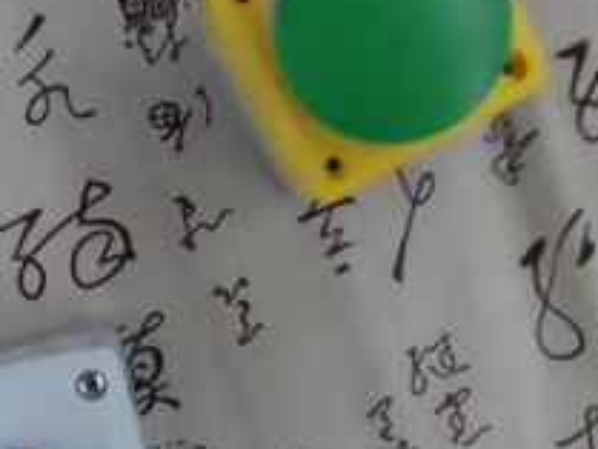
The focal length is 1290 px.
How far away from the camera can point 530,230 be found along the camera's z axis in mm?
422

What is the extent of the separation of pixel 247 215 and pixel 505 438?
0.354 ft

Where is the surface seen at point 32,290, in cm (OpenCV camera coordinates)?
(-8.4, 2.1, 40.2)

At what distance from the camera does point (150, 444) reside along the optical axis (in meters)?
0.410

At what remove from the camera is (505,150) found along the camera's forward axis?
41.9 cm

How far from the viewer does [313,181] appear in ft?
1.152

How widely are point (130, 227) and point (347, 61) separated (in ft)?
0.360

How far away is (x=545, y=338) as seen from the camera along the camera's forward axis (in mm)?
423

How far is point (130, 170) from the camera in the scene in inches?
15.93

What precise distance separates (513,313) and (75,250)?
14.0 centimetres

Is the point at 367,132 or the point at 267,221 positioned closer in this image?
the point at 367,132

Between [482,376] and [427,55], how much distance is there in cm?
13.2

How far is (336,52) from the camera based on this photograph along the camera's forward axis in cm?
32.7

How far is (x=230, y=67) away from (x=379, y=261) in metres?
0.090

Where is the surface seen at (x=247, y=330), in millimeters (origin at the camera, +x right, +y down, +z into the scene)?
(-16, 34, 411)

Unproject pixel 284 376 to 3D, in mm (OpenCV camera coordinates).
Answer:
(-5, 48, 413)

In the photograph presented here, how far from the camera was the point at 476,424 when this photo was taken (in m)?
0.420

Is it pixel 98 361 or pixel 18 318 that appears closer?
pixel 98 361

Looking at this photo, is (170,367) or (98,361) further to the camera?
(170,367)

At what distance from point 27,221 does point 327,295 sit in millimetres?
98

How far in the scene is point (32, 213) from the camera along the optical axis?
0.401 m
